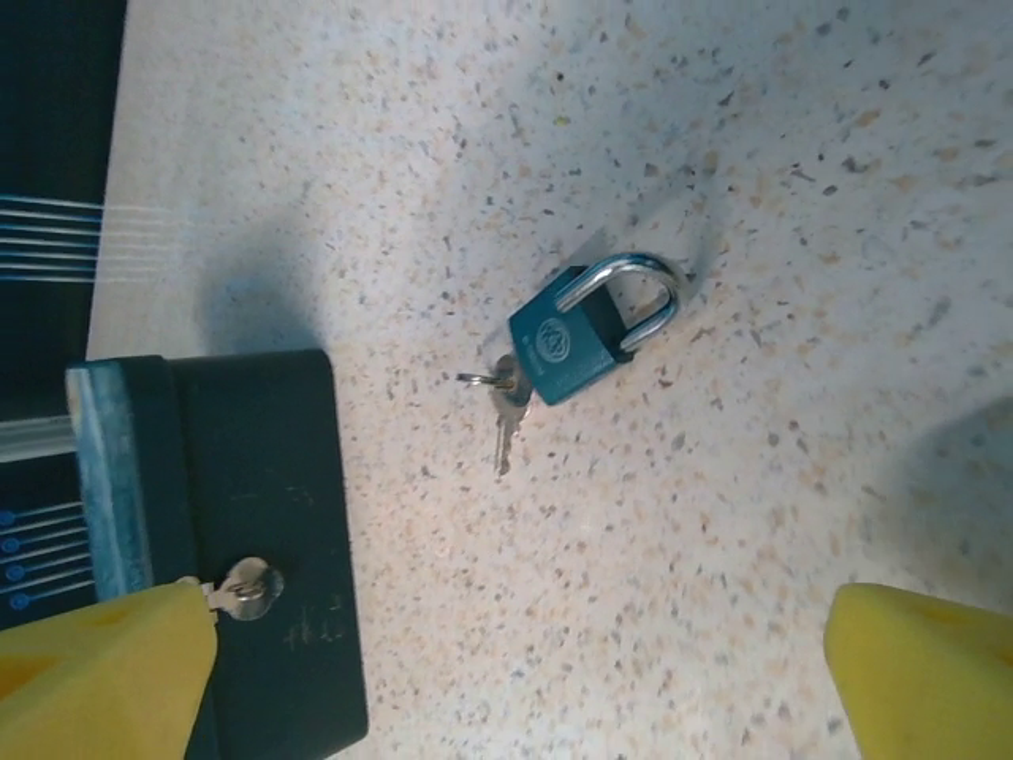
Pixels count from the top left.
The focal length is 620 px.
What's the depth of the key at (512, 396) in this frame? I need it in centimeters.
16.7 cm or so.
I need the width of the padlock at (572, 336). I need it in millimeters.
25 mm wide.
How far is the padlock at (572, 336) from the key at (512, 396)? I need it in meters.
Somewhere around 0.035 m.
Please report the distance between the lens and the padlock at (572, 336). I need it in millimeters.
137 mm, roughly.
